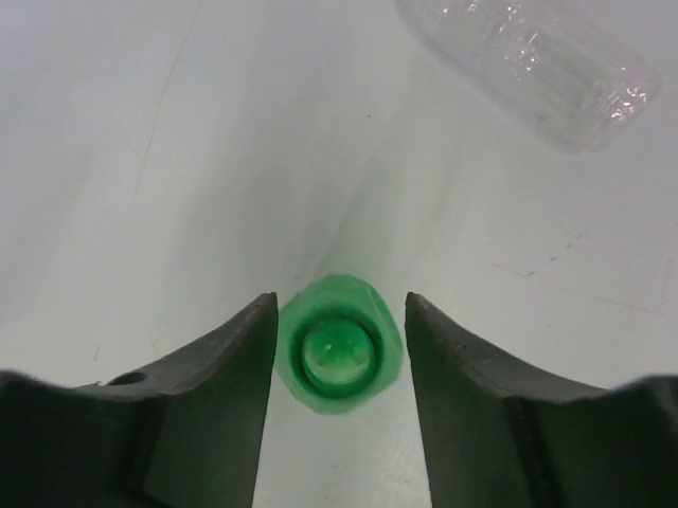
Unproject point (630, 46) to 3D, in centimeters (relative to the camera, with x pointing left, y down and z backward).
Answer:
(-22.5, -16.6, -32.2)

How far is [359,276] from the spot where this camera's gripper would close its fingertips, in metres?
0.142

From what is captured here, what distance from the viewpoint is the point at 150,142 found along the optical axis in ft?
1.018

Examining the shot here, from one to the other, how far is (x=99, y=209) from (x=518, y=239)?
0.305 m

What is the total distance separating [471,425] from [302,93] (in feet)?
0.967

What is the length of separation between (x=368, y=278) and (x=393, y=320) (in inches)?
1.31

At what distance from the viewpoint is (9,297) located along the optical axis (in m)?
0.289

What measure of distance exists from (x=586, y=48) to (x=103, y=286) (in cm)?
35.9

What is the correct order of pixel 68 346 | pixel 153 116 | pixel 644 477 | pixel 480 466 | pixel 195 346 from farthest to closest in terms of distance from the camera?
pixel 153 116, pixel 68 346, pixel 195 346, pixel 480 466, pixel 644 477

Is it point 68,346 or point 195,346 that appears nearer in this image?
point 195,346

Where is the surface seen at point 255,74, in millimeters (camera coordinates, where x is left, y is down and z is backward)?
(68, -142, -320)

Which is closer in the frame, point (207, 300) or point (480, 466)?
point (480, 466)

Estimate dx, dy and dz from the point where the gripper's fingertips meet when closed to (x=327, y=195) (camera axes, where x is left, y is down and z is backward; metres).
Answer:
(0.010, -0.062, -0.152)

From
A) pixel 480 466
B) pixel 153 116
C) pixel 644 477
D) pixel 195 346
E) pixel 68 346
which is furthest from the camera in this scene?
pixel 153 116

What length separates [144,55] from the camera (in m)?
0.324

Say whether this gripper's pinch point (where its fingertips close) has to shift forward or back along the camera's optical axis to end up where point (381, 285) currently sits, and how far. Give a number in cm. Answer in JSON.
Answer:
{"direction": "forward", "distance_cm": 14.0}

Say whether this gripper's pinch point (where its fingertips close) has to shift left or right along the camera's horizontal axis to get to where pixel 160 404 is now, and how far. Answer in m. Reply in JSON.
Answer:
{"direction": "left", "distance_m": 0.025}

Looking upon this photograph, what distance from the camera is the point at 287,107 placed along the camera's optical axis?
315 mm

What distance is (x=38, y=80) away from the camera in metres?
0.320

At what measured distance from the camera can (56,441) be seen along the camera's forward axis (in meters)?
0.040

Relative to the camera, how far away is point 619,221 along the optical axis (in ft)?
0.974

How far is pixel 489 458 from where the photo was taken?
0.214 feet

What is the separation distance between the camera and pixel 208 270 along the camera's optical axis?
0.292 m

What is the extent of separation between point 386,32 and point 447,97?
7.3cm

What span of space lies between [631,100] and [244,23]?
28.3 centimetres

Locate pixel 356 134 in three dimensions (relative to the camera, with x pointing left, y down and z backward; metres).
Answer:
(-0.010, -0.091, -0.310)

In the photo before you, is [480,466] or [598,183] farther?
[598,183]
